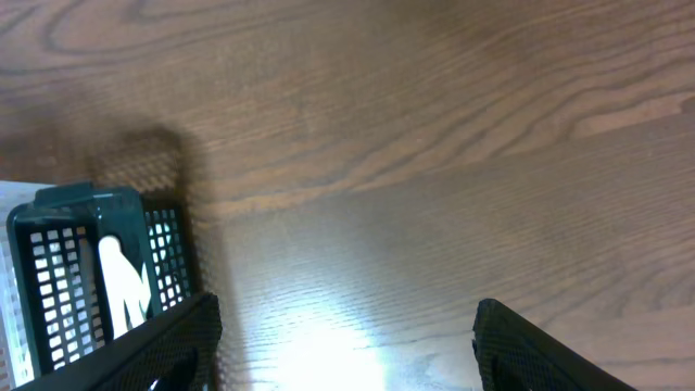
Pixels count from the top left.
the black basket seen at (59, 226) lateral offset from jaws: left 11 inches
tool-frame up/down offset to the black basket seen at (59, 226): down 4 inches
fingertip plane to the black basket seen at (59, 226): 9 inches
